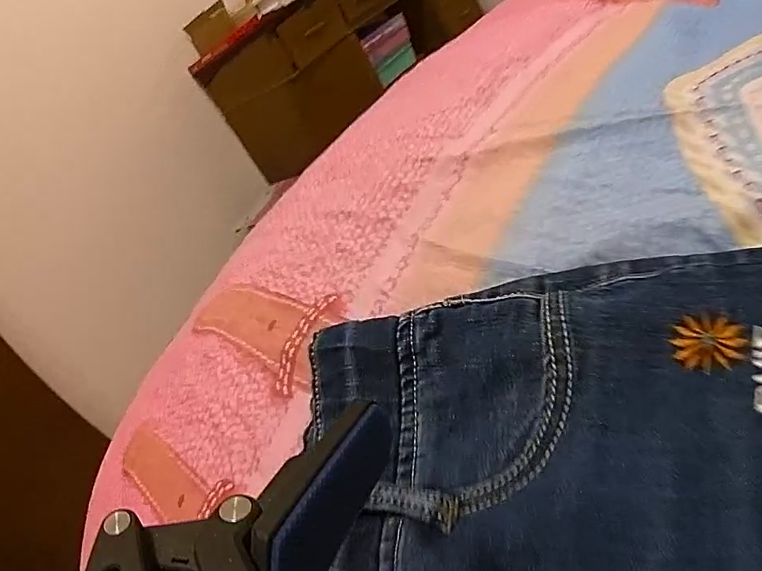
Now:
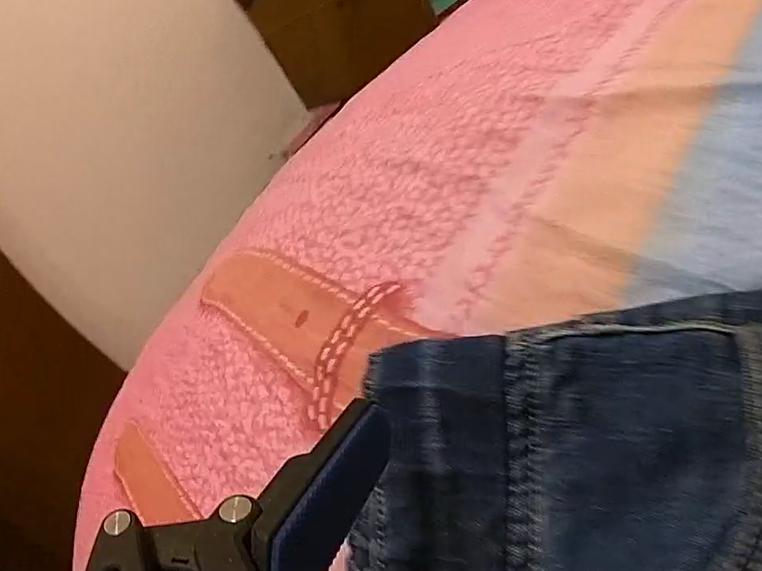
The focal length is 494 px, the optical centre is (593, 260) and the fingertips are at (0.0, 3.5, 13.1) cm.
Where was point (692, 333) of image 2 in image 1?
[512, 300]
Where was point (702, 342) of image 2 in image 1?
[519, 304]
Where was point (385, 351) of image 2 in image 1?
[324, 329]
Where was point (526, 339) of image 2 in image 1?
[410, 313]
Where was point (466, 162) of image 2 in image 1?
[381, 209]
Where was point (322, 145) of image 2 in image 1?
[283, 207]
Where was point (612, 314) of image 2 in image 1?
[466, 295]
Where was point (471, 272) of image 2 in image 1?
[383, 283]
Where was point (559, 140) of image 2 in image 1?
[445, 188]
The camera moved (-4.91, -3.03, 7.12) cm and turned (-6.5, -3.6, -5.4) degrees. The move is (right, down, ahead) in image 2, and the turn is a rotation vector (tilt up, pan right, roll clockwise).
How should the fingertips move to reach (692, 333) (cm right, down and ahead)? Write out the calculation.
In image 1: (512, 300)
Lens distortion: small
Without the rotation = (512, 300) rotated by (6.5, 3.6, 5.4) degrees = (543, 238)
Shift in x = 543 - 692 = -149 px
Pixels from centre = 543 - 593 = -50 px
Depth = (focal length · move right - pixels from centre · move ahead) / shift = (494 · (-4.91) - (-50) · 7.12) / (-149) = (-2425.54 - (-356)) / (-149) = -2069.54 / (-149) = 13.9 cm
Right of the camera = (x - centre x) · depth / focal length = (692 - 593) · 13.9 / 494 = 2.8 cm
Down from the camera = (y - centre y) · depth / focal length = (333 - 260) · 13.9 / 494 = 2.1 cm
From the fingertips = (right, down, depth) - fingertips = (2.8, 2.1, 13.9) - (0.0, 3.5, 13.1) = (2.8, -1.4, 0.8) cm
Is that point where the fingertips would close? maybe
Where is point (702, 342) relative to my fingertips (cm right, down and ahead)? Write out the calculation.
In image 1: (519, 304)
Lens distortion: small
Without the rotation = (519, 304) rotated by (6.5, 3.6, 5.4) degrees = (549, 242)
Shift in x = 549 - 702 = -153 px
Pixels from centre = 549 - 593 = -44 px
Depth = (focal length · move right - pixels from centre · move ahead) / shift = (494 · (-4.91) - (-44) · 7.12) / (-153) = (-2425.54 - (-313.28)) / (-153) = -2112.26 / (-153) = 13.8 cm
Right of the camera = (x - centre x) · depth / focal length = (702 - 593) · 13.8 / 494 = 3.0 cm
Down from the camera = (y - centre y) · depth / focal length = (342 - 260) · 13.8 / 494 = 2.3 cm
From the fingertips = (right, down, depth) - fingertips = (3.0, 2.3, 13.8) - (0.0, 3.5, 13.1) = (3.0, -1.2, 0.7) cm
Is that point where the fingertips would close? maybe
